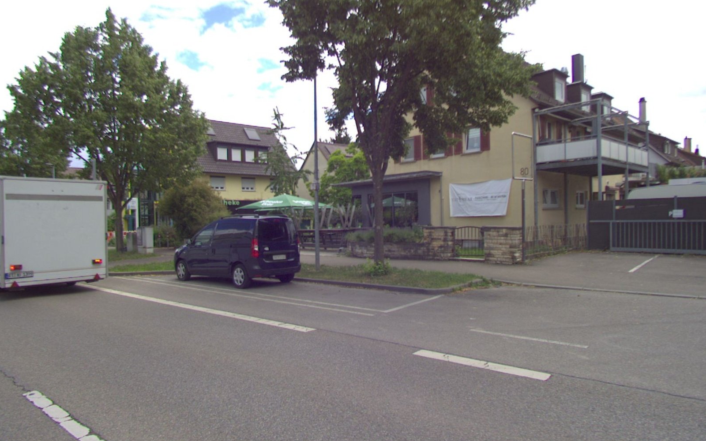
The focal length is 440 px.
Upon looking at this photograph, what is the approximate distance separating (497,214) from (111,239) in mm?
16673

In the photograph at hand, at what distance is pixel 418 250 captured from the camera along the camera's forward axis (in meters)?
15.7

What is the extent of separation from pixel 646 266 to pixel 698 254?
392 centimetres

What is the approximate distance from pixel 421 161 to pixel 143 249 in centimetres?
1553

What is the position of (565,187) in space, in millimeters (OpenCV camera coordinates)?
(10565, -1581, 22565)

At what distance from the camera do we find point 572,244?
1691cm

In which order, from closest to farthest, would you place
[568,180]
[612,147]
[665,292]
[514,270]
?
[665,292] < [514,270] < [612,147] < [568,180]

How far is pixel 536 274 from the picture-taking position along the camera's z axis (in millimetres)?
11875

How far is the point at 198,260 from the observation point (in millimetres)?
11935

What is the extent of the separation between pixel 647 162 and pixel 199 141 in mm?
22471

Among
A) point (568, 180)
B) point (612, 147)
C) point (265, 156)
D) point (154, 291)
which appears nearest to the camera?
point (154, 291)

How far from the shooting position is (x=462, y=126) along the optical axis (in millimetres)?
12112

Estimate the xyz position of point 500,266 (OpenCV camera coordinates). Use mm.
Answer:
(4451, 1354, 13607)

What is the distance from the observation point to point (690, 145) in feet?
172

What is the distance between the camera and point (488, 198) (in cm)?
2159

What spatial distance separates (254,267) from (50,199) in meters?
4.79

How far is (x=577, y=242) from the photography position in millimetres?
17388

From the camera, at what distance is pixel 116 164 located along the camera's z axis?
19.7m

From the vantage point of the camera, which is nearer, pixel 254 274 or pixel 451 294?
pixel 451 294

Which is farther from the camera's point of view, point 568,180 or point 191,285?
point 568,180

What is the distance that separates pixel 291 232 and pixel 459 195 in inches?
525

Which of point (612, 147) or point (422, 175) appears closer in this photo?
point (612, 147)

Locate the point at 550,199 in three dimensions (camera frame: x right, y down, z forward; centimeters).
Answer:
(944, -100, 2173)
